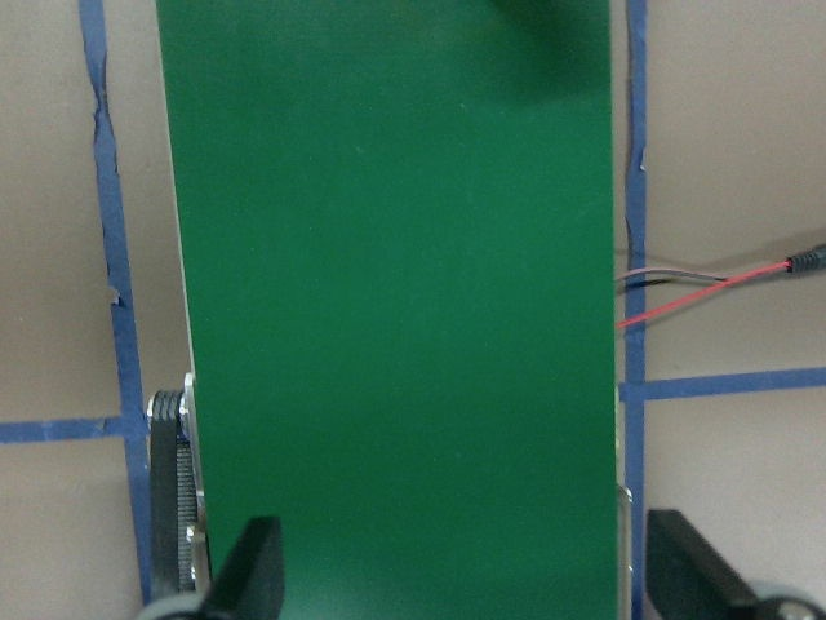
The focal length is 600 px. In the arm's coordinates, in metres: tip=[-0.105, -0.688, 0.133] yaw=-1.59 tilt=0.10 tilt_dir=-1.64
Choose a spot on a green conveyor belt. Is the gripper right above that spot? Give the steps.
Green conveyor belt: at (394, 162)
Going straight down, the gripper lands at: (434, 458)
Gap right in the image ≈ -0.013 m
Gap up in the image ≈ 0.105 m
Image right, in the arm's axes = (cos(yaw), sin(yaw)) = (cos(-1.59), sin(-1.59)) = (-0.019, -1.000)
Image up, in the arm's axes = (-sin(yaw), cos(yaw)) = (1.000, -0.019)
Move = gap right × image right + gap up × image up = -0.013 × (-0.019, -1.000) + 0.105 × (1.000, -0.019) = (0.105, 0.011) m
Goal = tip + move = (-0.105, -0.688) + (0.105, 0.011) = (0.000, -0.677) m
Length of the move = √(0.105² + 0.011²) = 0.106 m
Lined up (within 0.02 m)? 0.106 ≥ 0.02, so no
